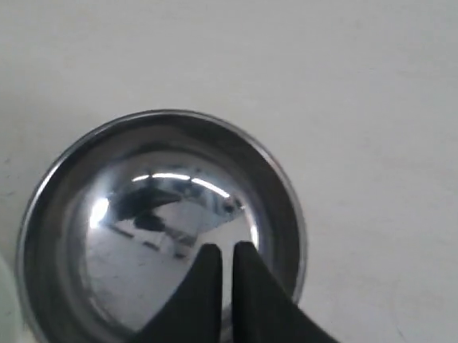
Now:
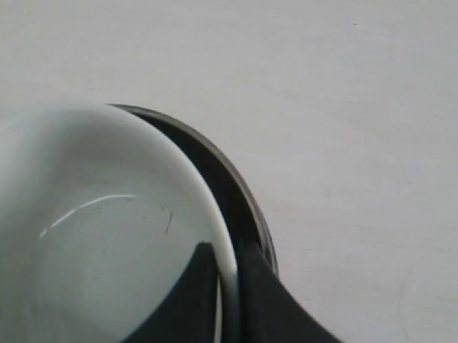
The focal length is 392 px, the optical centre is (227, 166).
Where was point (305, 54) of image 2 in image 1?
[333, 89]
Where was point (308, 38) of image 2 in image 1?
[337, 76]
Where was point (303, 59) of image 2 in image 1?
[331, 93]
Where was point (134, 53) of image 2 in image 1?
[190, 70]
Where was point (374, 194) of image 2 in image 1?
[378, 209]
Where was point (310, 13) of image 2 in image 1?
[341, 56]
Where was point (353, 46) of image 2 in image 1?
[373, 88]
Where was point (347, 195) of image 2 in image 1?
[356, 207]
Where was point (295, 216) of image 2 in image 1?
[313, 219]
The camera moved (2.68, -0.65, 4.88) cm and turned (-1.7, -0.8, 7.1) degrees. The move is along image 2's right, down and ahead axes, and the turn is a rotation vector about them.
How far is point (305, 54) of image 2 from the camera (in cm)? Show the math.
Same point in image 1: (333, 89)
Lens distortion: small
With the camera's turn undone = (333, 89) rotated by (1.7, 0.8, -7.1) degrees = (328, 64)
Parallax in x = 328 − 305 = 23 px
Pixels from centre = 328 − 227 = 101 px
Depth = (focal length × move right − pixels from centre × move ahead) / parallax = (392 × 2.68 − 101 × 4.88) / 23 = (1050.56 − 492.88) / 23 = 557.68 / 23 = 24.2 cm
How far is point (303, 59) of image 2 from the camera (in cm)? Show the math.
Same point in image 1: (331, 93)
Lens distortion: small
With the camera's turn undone = (331, 93) rotated by (1.7, 0.8, -7.1) degrees = (327, 68)
Parallax in x = 327 − 303 = 24 px
Pixels from centre = 327 − 227 = 100 px
Depth = (focal length × move right − pixels from centre × move ahead) / parallax = (392 × 2.68 − 100 × 4.88) / 24 = (1050.56 − 488) / 24 = 562.56 / 24 = 23.4 cm
